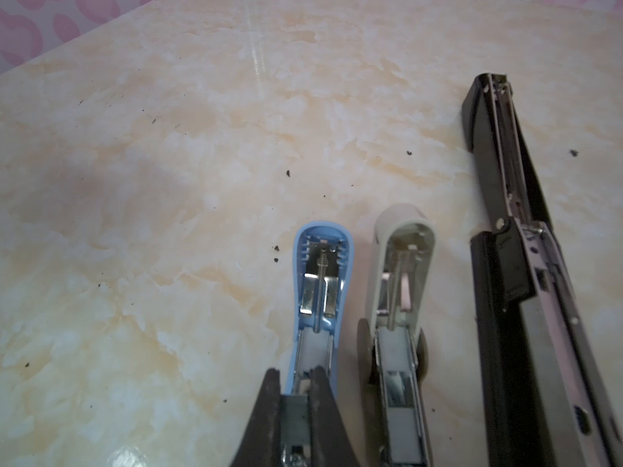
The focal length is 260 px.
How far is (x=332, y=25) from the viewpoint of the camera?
330 mm

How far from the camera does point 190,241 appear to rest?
0.176 metres

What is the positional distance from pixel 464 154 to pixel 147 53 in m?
0.362

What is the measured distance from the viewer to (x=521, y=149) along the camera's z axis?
0.594 ft

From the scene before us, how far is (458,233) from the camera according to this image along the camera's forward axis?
7.12 inches

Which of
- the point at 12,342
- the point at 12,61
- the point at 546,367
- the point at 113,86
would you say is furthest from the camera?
the point at 12,61

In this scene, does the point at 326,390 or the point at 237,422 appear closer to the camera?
the point at 326,390

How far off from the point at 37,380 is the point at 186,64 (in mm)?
302

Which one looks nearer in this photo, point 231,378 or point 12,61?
point 231,378

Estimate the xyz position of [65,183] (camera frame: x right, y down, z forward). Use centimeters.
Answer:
(-20.3, -3.9, 20.1)

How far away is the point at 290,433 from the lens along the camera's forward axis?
81 mm

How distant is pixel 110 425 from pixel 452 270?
20.3 cm

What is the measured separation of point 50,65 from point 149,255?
0.313m

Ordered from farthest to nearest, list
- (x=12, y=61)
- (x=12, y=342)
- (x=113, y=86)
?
(x=12, y=61) > (x=113, y=86) > (x=12, y=342)

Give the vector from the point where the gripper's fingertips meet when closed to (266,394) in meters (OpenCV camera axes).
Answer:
(-0.006, -0.005, -0.016)

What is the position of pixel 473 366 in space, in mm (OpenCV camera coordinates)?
(82, 64, 141)

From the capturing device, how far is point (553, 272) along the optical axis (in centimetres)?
13.6

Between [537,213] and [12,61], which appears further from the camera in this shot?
[12,61]

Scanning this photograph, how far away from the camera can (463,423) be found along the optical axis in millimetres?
128

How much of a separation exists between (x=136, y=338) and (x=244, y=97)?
218 mm

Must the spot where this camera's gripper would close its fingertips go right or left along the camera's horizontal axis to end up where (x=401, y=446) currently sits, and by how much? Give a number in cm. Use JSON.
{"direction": "right", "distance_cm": 4.4}

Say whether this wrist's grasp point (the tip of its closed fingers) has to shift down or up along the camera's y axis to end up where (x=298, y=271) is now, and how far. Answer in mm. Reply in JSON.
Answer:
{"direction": "up", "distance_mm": 34}

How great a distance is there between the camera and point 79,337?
0.143m

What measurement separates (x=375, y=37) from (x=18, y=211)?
38.3 cm

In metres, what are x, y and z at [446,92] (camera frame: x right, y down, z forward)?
(0.127, -0.126, 0.259)

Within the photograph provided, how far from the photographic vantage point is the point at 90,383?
0.434 ft

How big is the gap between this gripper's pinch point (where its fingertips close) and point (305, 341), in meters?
0.036
